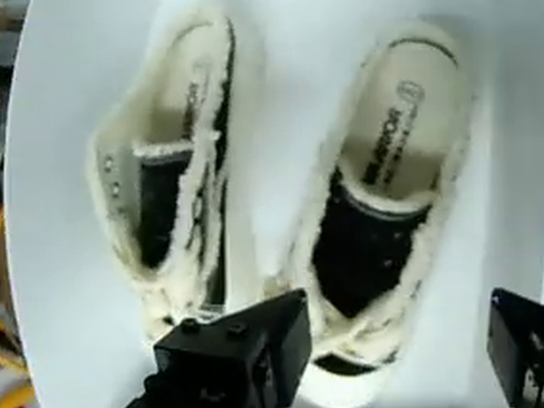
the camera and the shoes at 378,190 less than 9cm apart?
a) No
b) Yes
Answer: a) No
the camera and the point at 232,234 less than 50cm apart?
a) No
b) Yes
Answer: b) Yes
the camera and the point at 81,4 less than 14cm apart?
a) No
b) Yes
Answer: a) No
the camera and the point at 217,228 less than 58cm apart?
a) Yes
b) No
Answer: a) Yes
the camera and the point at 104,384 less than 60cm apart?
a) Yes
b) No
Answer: a) Yes
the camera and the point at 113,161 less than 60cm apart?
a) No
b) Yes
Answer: b) Yes
